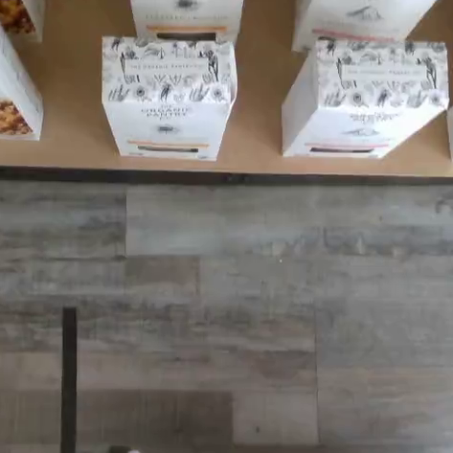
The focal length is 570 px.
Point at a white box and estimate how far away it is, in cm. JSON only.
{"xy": [169, 91], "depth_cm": 52.8}
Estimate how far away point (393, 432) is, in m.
0.724
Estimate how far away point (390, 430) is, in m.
0.724
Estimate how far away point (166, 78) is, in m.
0.527
